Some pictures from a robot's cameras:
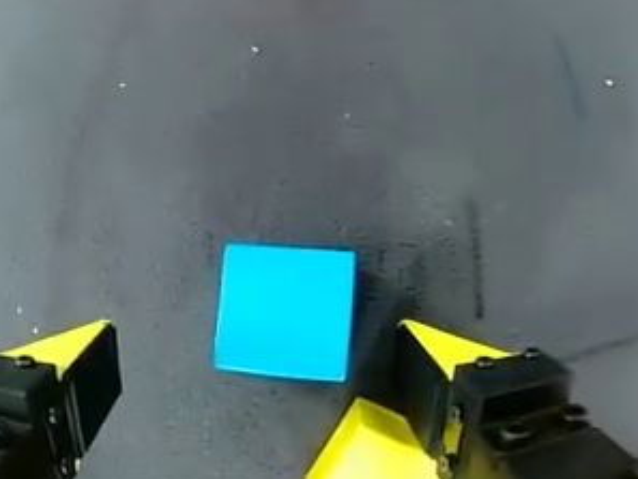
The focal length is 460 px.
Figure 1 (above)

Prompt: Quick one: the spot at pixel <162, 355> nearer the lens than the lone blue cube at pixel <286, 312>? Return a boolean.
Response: false

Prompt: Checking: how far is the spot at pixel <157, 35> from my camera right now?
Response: Depth: 14.4 cm.

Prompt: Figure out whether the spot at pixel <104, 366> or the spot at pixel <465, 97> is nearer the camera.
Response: the spot at pixel <104, 366>

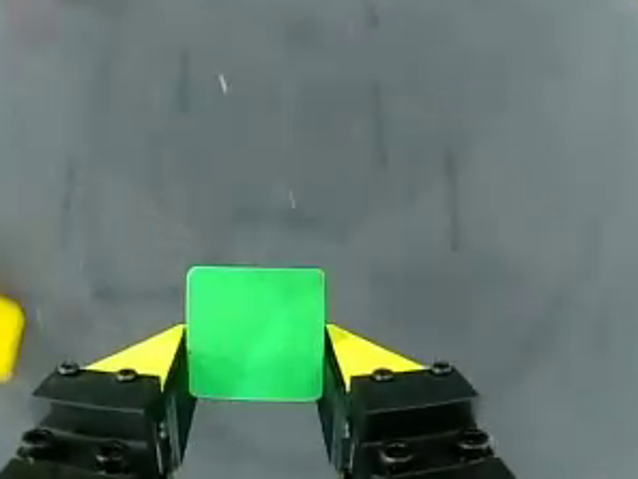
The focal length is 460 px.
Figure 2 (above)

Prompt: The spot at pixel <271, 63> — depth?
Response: Somewhere near 18.3 cm.

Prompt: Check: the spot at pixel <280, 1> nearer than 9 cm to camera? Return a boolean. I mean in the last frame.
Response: false

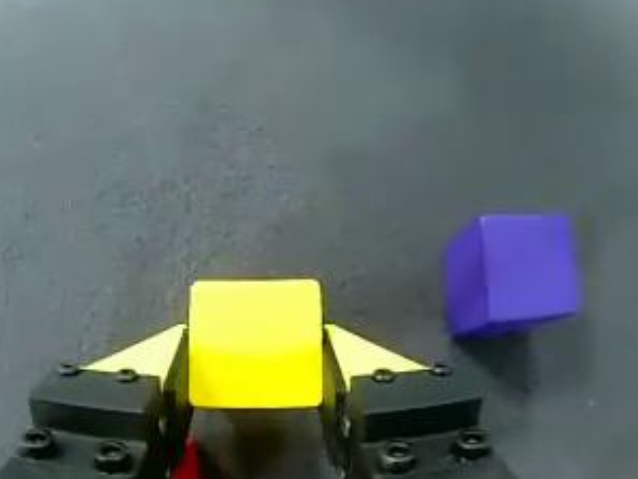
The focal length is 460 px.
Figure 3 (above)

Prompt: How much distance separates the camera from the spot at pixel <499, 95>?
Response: About 16.6 cm.

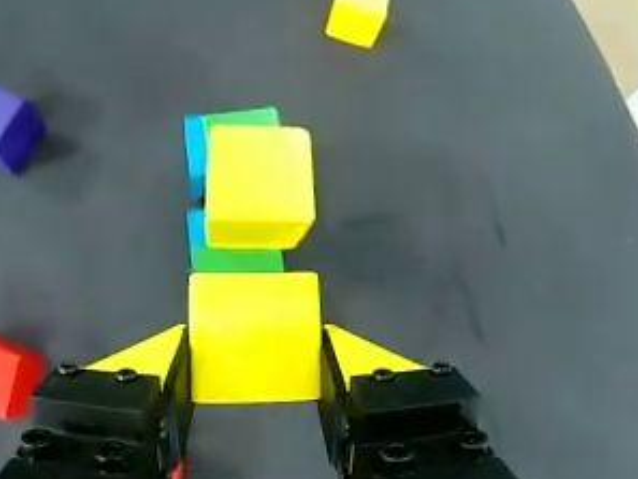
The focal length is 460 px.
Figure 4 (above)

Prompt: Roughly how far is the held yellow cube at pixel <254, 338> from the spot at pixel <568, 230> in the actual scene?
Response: About 22.9 cm, straight-line.

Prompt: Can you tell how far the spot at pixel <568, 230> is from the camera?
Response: It's about 25.3 cm away.

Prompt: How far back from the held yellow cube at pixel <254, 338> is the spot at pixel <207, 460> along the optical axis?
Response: Depth difference is 7.9 cm.

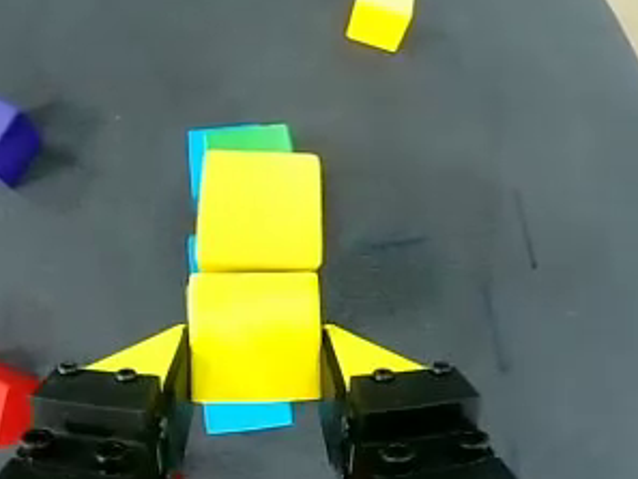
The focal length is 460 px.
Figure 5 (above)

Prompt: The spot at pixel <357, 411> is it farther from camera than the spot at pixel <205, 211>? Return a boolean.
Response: false

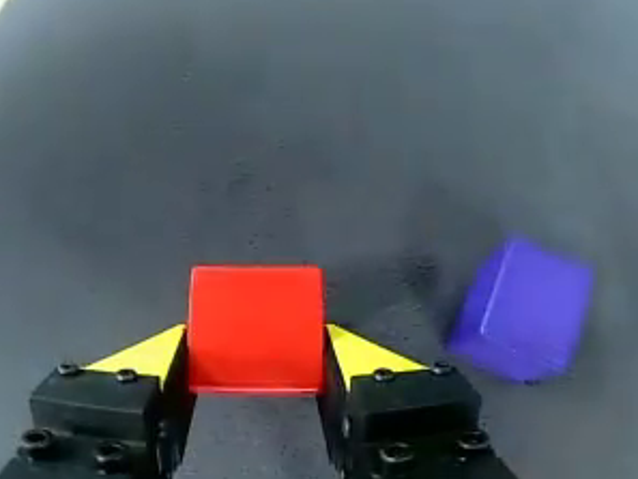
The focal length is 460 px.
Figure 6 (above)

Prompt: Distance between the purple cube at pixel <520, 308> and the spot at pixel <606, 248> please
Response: Estimated: 7.2 cm.

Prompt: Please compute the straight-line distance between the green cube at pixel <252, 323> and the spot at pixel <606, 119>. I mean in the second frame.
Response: 21.8 cm or so.

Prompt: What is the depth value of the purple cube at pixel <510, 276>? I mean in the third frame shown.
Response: Somewhere near 11.3 cm.

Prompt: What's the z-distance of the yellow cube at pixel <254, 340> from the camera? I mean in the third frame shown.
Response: Roughly 9.9 cm.

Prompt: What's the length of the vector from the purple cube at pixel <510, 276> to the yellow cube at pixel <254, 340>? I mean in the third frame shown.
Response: Roughly 6.7 cm.

